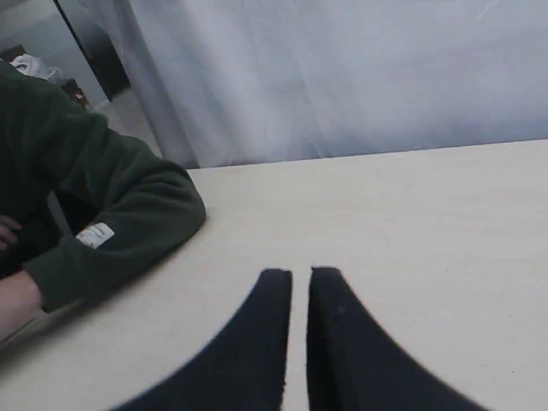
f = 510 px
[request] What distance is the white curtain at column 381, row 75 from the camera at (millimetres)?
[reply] Looks like 753mm.
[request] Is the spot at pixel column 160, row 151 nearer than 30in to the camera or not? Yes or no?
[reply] No
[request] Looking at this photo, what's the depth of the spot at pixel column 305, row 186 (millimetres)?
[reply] 787mm or so.
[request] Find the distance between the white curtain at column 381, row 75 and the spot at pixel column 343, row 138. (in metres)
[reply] About 0.134m apart.
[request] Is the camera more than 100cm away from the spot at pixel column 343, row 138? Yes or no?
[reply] No
